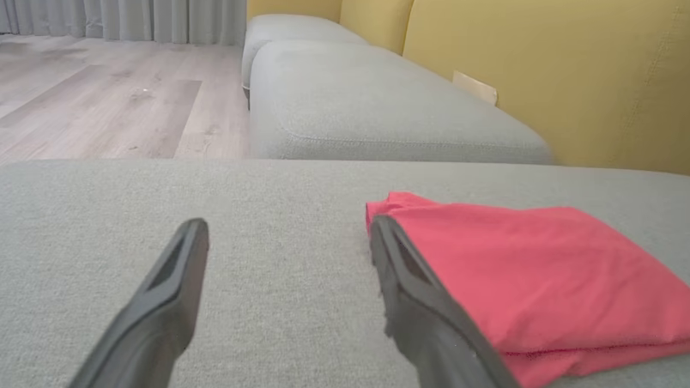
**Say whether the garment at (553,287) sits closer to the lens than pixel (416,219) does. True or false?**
True.

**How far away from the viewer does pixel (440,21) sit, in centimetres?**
145.7 centimetres.

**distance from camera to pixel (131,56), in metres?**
2.833 metres.

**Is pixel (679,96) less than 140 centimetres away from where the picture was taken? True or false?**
True.

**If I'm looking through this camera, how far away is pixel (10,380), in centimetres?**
20.3 centimetres.

